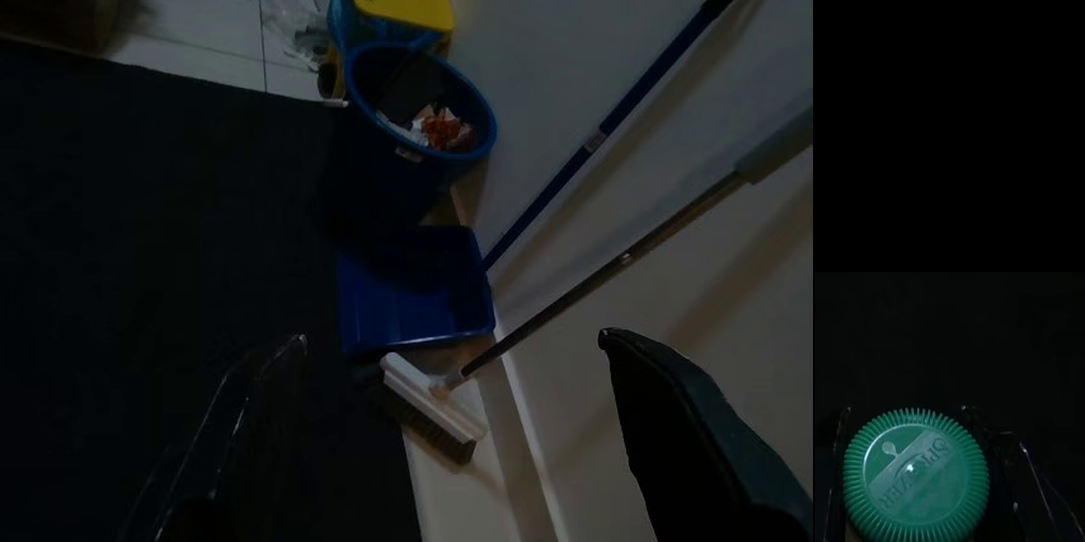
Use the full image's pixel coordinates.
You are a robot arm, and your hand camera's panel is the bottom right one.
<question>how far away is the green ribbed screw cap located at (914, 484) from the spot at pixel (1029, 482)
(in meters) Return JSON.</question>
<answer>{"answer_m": 0.02}</answer>
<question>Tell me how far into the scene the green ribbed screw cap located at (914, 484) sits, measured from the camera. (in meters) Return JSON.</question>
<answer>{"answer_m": 0.08}</answer>
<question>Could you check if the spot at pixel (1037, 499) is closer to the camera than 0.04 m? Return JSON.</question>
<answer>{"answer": false}</answer>
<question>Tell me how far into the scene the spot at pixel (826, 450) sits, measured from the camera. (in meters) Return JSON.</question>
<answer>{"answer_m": 0.08}</answer>
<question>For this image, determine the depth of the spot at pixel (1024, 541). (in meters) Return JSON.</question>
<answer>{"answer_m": 0.07}</answer>
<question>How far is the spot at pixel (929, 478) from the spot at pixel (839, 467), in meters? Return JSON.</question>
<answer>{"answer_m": 0.02}</answer>
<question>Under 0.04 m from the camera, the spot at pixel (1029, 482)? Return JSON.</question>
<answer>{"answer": false}</answer>
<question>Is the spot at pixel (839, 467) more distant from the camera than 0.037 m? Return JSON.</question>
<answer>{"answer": true}</answer>
